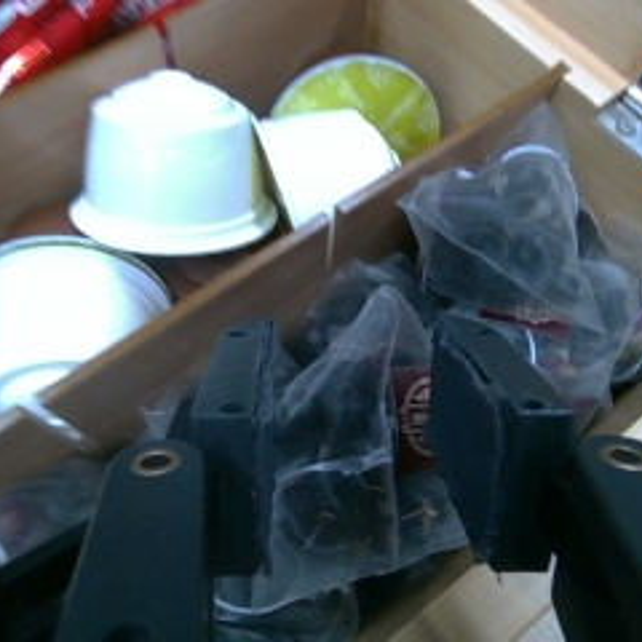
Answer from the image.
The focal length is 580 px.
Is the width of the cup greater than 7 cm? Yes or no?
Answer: No.
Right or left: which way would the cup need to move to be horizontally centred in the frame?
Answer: right
